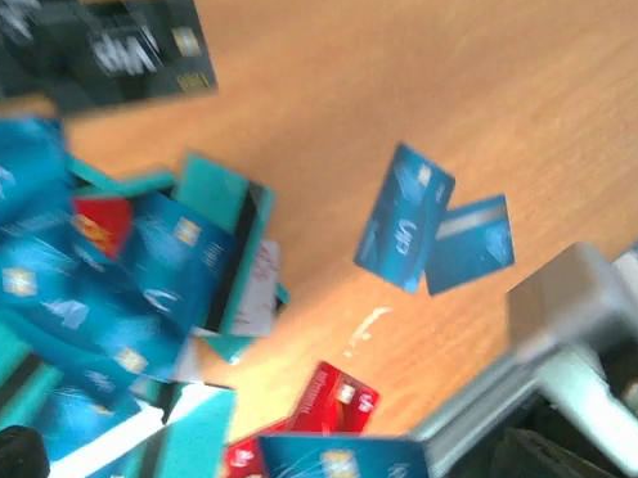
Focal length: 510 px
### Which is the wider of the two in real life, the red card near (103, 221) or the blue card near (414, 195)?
the blue card

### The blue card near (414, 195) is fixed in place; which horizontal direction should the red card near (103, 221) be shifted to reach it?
right

